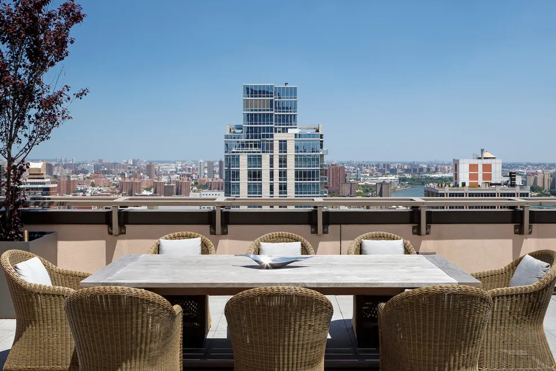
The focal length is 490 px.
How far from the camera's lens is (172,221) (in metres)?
5.37

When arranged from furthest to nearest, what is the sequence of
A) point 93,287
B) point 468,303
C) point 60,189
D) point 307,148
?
1. point 307,148
2. point 60,189
3. point 93,287
4. point 468,303

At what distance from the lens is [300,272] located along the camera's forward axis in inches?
128

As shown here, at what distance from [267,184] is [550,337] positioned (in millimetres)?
21709

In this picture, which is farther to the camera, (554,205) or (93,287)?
(554,205)

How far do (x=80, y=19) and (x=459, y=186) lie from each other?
28.2 feet

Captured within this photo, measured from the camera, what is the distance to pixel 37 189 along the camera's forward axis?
5.55m

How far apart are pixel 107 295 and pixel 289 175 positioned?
77.8ft

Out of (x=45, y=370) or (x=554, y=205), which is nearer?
(x=45, y=370)

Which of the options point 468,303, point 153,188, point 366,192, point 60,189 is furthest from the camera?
point 366,192

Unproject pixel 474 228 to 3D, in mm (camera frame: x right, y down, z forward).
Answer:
(2131, 462, 5259)

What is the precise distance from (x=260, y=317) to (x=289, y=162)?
23572 millimetres

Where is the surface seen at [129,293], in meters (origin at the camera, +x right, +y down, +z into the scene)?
(-0.72, 0.52, 2.38)

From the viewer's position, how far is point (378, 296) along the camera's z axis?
358 cm

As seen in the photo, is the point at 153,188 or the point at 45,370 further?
the point at 153,188

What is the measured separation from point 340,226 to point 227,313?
3.01m

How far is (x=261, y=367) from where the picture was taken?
8.03 ft

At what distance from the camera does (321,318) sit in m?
2.42

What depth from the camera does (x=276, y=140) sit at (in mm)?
27205

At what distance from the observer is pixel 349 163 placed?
34423 millimetres

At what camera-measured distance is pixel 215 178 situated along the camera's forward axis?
85.3 ft

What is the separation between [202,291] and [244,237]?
90.6 inches

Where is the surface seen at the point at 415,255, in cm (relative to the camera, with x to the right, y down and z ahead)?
(109, 56, 386)
